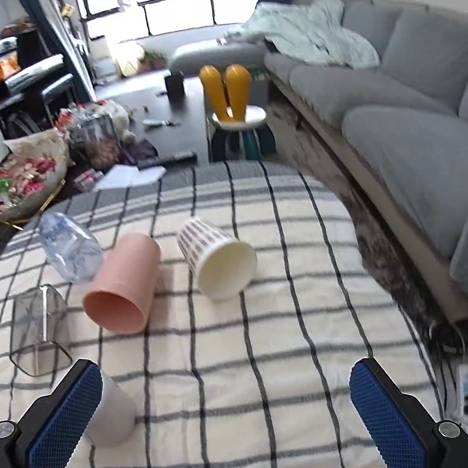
Operator: Which way should a virtual pan shift the view, left or right, so that the pink cup at pixel (129,273) drifts toward the edge?
1. right
2. left
Robot: 1. right
Operator: If a scanner bar swept this photo starting at its right side, which would it pass over later, the paper cup at pixel (222,261) or the pink cup at pixel (129,273)?
1. the pink cup
2. the paper cup
Robot: 1. the pink cup
